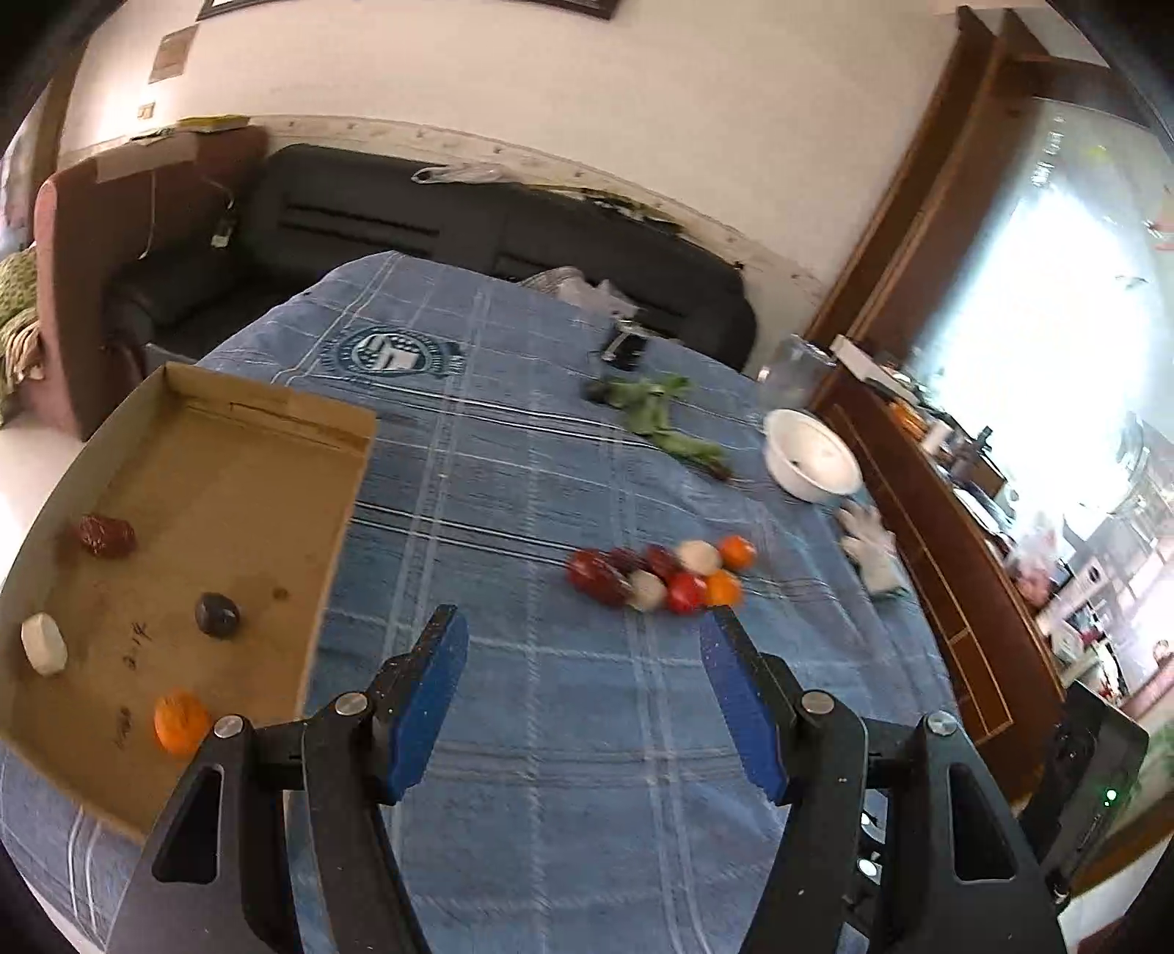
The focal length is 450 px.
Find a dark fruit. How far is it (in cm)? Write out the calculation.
Position in the image: (588, 571)
Opposite edges: (572, 554), (623, 604)
Size in pixels = √((623 - 572)² + (604 - 554)²) = 71 px
True size ≈ 4.9 cm
Depth = focal length × true size / size in pixels = 450 × 4.9 / 71 = 31.1 cm
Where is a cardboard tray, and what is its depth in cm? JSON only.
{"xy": [234, 481], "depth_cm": 23.8}
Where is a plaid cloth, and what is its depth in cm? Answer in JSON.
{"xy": [585, 809], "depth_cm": 19.6}
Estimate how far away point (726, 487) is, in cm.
47.1
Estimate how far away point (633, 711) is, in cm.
25.3
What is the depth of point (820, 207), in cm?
126.6
